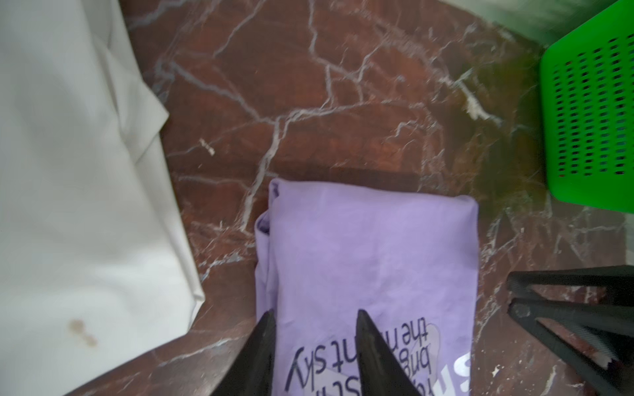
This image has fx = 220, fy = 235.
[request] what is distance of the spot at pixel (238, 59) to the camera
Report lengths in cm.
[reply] 15.7 cm
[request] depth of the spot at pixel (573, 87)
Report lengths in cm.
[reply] 26.8 cm
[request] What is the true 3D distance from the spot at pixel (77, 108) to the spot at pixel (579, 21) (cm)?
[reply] 57.8 cm
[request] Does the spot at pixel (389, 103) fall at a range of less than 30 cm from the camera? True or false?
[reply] true
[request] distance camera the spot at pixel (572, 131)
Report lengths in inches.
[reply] 10.7 in
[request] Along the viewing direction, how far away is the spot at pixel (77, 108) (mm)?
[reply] 105 mm
